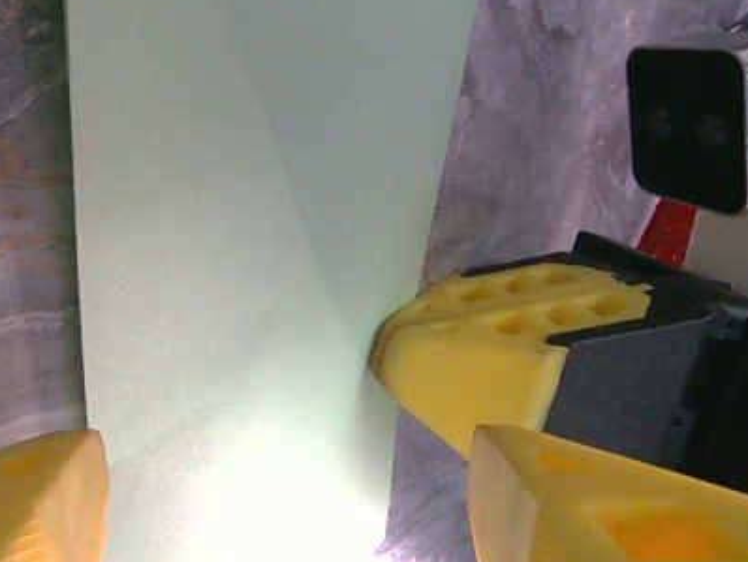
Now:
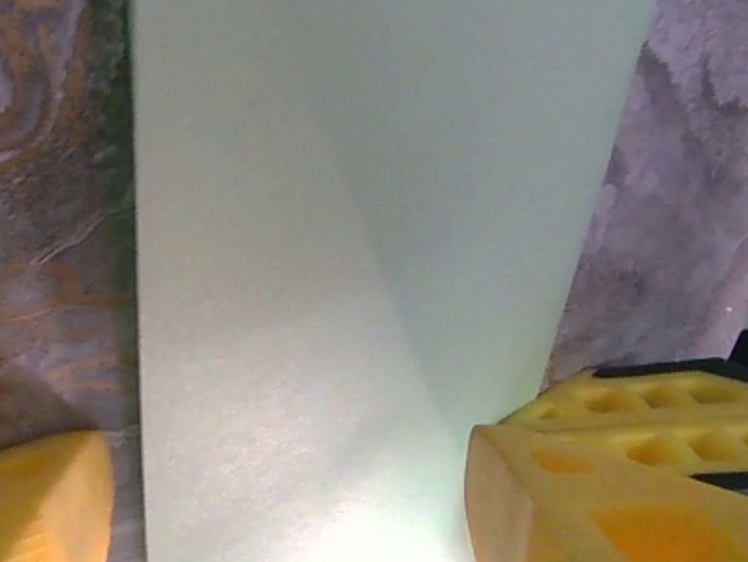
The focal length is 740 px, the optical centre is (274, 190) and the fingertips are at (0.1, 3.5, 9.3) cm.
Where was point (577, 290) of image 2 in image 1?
[444, 195]
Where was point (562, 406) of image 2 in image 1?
[439, 301]
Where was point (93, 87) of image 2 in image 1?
out of view
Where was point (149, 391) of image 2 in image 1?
[85, 273]
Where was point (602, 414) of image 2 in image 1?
[472, 302]
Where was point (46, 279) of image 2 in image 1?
out of view
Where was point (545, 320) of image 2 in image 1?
[419, 222]
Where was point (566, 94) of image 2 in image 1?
[426, 6]
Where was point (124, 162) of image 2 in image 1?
[56, 40]
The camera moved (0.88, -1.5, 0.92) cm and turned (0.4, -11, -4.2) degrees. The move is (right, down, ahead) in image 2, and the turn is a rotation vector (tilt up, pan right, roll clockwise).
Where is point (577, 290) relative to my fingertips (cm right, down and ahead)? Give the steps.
In image 1: (444, 195)
Lens distortion: small
Without the rotation = (444, 195) rotated by (-0.4, 11, 4.2) degrees = (601, 219)
Parallax in y = 219 - 290 = -71 px
Pixels from centre = 219 - 190 = 29 px
Depth = (focal length * move down - pixels from centre * move ahead) / parallax = (740 * (-1.5) - 29 * 0.92) / (-71) = (-1110 - 26.68) / (-71) = -1136.68 / (-71) = 16.0 cm
Right of the camera = (x - centre x) * depth / focal length = (577 - 274) * 16.0 / 740 = 6.6 cm
Down from the camera = (y - centre y) * depth / focal length = (290 - 190) * 16.0 / 740 = 2.2 cm
Offset = (right, down, depth) - fingertips = (6.6, 2.2, 16.0) - (0.1, 3.5, 9.3) = (6.5, -1.3, 6.7) cm
Between the fingers? no
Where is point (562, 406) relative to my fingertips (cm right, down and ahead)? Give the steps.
In image 1: (439, 301)
Lens distortion: small
Without the rotation = (439, 301) rotated by (-0.4, 11, 4.2) degrees = (587, 332)
Parallax in y = 332 - 406 = -74 px
Pixels from centre = 332 - 190 = 142 px
Depth = (focal length * move down - pixels from centre * move ahead) / parallax = (740 * (-1.5) - 142 * 0.92) / (-74) = (-1110 - 130.64) / (-74) = -1240.64 / (-74) = 16.8 cm
Right of the camera = (x - centre x) * depth / focal length = (562 - 274) * 16.8 / 740 = 6.5 cm
Down from the camera = (y - centre y) * depth / focal length = (406 - 190) * 16.8 / 740 = 4.9 cm
Offset = (right, down, depth) - fingertips = (6.5, 4.9, 16.8) - (0.1, 3.5, 9.3) = (6.4, 1.4, 7.5) cm
Between the fingers? no
